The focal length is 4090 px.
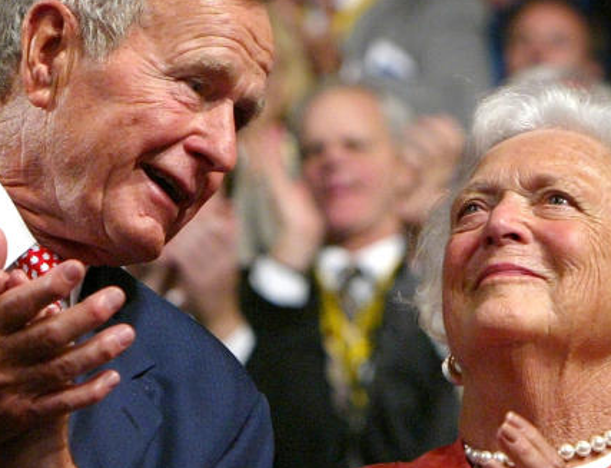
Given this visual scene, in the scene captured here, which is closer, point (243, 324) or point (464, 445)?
point (464, 445)

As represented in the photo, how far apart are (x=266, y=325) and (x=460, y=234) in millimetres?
4413

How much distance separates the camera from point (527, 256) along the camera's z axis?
523cm

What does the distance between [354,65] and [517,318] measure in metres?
7.77

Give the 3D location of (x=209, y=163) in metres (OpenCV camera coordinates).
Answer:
(-0.12, -0.08, 4.96)

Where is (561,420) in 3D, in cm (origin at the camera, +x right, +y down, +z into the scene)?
(33, 24, 522)

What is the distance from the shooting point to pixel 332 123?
1079 cm

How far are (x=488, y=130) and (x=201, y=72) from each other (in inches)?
33.7

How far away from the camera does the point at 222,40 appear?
498 centimetres

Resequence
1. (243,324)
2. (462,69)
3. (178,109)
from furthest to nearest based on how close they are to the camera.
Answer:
(462,69)
(243,324)
(178,109)

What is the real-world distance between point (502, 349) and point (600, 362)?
0.56 feet

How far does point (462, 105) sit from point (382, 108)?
4.65 ft

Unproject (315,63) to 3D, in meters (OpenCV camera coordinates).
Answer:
(0.03, -0.53, 12.87)

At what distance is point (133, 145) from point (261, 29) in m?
0.34

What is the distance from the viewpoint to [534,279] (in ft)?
17.0

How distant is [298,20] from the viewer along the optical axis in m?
12.9

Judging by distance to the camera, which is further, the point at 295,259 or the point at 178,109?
the point at 295,259

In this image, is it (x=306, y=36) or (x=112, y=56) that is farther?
(x=306, y=36)

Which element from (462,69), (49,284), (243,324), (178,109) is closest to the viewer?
(49,284)

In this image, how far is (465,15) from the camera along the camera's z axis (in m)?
13.1

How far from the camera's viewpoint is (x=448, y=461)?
543cm

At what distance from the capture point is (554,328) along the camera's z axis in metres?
5.16

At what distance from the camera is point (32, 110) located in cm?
497
